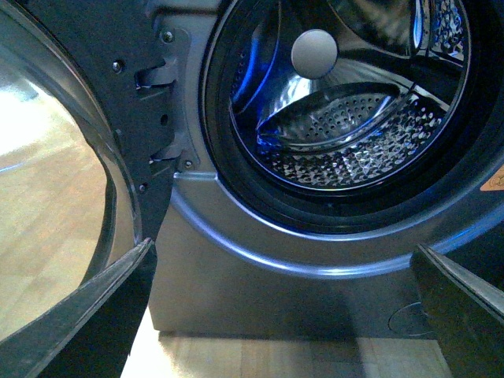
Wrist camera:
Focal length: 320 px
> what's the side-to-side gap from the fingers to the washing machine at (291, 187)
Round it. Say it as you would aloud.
Right five centimetres
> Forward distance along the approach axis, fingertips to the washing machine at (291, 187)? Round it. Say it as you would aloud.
Thirty-six centimetres
